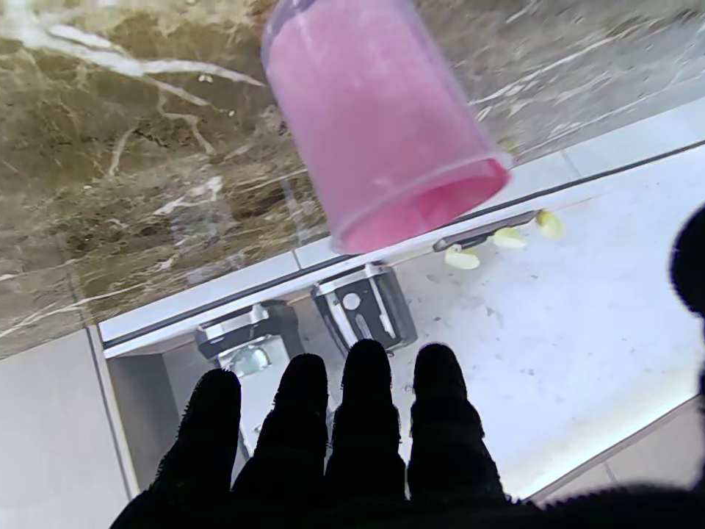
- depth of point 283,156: 24.0 centimeters
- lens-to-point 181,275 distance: 37.0 centimeters
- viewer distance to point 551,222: 59.5 centimeters
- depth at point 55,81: 13.2 centimeters
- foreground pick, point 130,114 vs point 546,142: point 130,114
